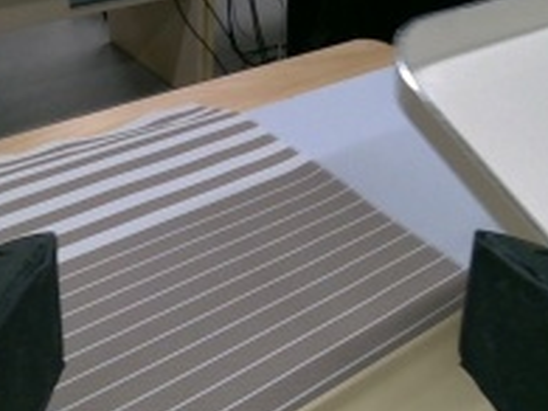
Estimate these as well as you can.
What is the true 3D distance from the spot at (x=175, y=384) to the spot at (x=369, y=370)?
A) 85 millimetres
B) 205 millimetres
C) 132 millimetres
A

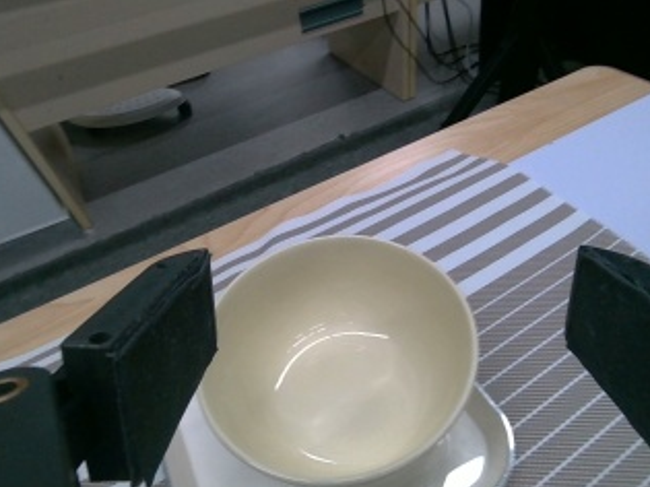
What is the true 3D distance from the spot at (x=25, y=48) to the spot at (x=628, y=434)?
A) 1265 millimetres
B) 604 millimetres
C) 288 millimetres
A

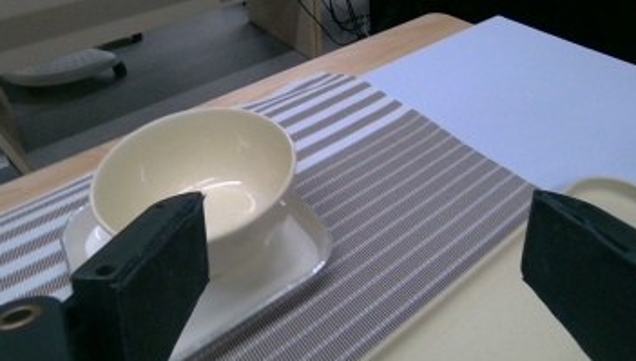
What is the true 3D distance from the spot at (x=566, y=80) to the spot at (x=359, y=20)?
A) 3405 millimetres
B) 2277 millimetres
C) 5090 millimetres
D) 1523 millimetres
D

